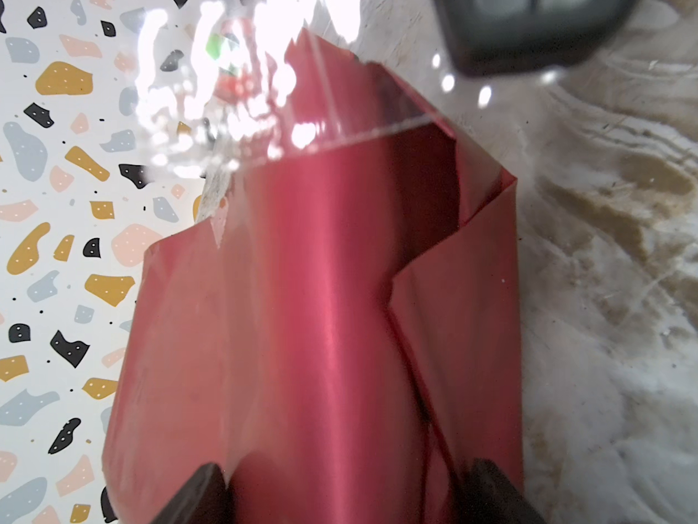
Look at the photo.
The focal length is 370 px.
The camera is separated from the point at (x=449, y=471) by 7 cm.
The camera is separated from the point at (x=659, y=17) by 12 cm.
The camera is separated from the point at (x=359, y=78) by 8 cm.
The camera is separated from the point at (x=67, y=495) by 46 cm.
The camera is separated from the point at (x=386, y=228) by 8 cm.
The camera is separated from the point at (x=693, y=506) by 8 cm.
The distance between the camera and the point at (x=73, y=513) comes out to 46 cm.
